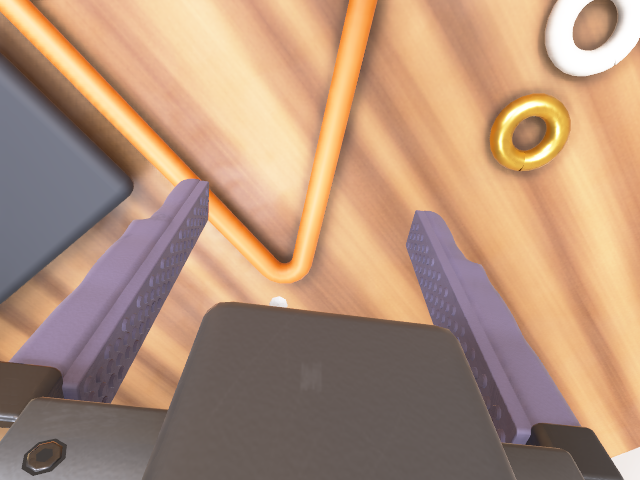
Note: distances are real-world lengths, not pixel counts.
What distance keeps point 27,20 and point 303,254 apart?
18.5cm

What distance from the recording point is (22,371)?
7.1 centimetres

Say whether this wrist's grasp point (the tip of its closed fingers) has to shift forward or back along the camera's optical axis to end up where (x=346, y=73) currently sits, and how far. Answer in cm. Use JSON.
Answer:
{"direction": "forward", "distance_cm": 4.6}

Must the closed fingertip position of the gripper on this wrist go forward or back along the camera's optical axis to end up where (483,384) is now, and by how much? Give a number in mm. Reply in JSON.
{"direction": "back", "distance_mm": 74}

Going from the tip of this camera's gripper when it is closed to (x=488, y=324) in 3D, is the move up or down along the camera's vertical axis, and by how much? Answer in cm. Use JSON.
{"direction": "down", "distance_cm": 3.2}

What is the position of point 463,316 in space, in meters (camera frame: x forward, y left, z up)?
(0.110, -0.038, -0.020)

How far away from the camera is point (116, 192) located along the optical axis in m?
0.229

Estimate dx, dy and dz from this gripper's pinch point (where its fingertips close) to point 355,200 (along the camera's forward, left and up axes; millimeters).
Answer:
(94, -26, 14)

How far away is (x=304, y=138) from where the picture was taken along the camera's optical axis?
0.797ft

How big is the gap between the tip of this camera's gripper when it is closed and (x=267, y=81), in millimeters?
100

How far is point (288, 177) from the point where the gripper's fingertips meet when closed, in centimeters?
9.2

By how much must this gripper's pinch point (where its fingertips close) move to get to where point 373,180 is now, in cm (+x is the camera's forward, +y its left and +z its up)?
(8.7, -3.6, 2.6)

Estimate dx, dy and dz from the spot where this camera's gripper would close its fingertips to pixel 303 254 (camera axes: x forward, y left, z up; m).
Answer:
(0.097, 0.007, -0.019)

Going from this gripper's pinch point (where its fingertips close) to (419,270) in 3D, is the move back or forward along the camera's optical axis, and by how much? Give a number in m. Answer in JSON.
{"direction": "back", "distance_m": 0.019}

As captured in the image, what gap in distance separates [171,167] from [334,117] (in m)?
0.096

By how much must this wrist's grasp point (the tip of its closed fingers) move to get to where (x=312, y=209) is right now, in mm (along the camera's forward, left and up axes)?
(83, 1, 8)

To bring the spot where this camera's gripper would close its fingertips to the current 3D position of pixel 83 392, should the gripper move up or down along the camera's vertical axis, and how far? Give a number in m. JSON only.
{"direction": "down", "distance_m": 0.038}

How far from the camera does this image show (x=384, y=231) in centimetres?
27.3

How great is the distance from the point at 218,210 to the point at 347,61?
111mm

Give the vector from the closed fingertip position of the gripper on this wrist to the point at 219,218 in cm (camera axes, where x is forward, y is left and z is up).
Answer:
(8.4, 5.7, 0.3)
